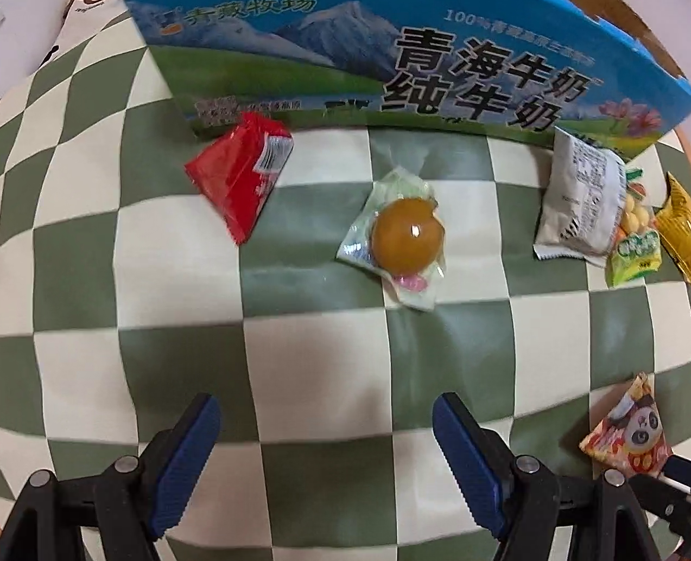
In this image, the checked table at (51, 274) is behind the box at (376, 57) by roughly 33 mm.
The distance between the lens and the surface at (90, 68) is 174 mm.
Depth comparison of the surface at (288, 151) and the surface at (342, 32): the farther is the surface at (288, 151).
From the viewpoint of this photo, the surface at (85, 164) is 163 mm away.
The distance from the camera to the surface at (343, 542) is 154 mm.
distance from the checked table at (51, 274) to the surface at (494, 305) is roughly 276 mm
